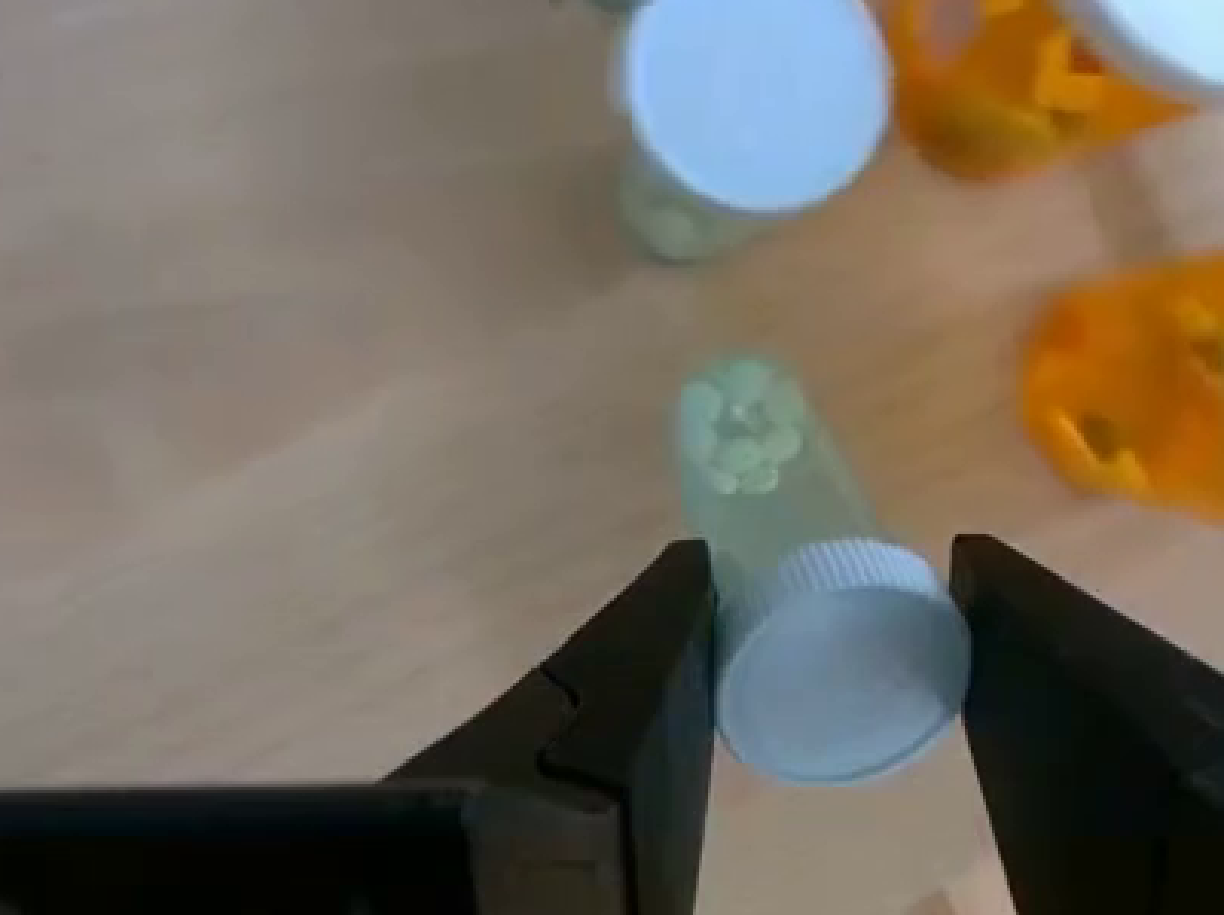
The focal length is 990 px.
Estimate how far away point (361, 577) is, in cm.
14.8
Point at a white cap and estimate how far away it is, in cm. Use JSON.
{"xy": [746, 93], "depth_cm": 9.6}
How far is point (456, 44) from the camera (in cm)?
14.8
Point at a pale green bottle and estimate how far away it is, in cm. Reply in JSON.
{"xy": [807, 608], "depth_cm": 9.1}
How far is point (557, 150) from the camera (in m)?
0.15
